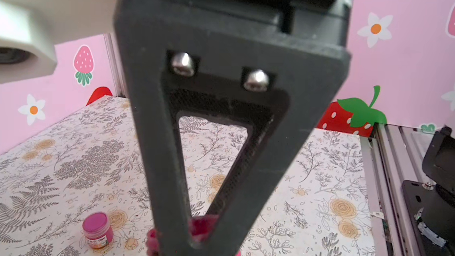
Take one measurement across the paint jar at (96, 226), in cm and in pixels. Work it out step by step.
Physical size: about 4.3 cm
Opposite edges: (92, 214), (103, 247)
Size in pixels = sqrt((103 - 92)^2 + (247 - 214)^2) = 35 px
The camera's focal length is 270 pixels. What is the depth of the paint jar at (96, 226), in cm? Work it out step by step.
Distance from the camera = focal length * physical size / size in pixels = 270 * 4.3 / 35 = 33.2 cm
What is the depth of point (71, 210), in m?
0.42
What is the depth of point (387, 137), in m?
0.56
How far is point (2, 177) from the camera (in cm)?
48.5
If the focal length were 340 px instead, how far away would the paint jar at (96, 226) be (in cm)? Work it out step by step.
Distance from the camera = focal length * physical size / size in pixels = 340 * 4.3 / 35 = 41.8 cm
